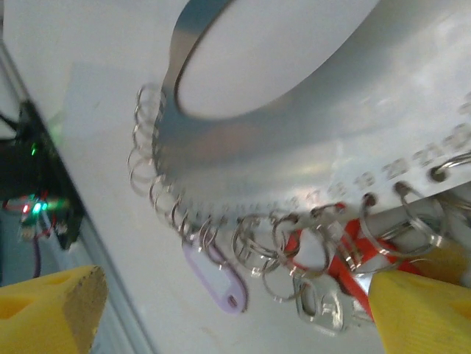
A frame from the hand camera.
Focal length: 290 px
Operator: If the goal is to get the bare metal key at (320, 305) nearer the photo's vertical midline, should I tap its right or left side?
Robot: right
Operator: If this photo were flipped left-to-right, on which side would the bare metal key at (320, 305) appear, left or right?
Robot: left
Operator: Starting above the purple tag at (217, 285), does the gripper need to move right in the image to reach the red-headed key at (347, 254)?
Robot: yes
Operator: If I tell you to grab whichever is farther left in the image, which do you take, the purple tag at (217, 285) or the red-headed key at (347, 254)?
Robot: the purple tag
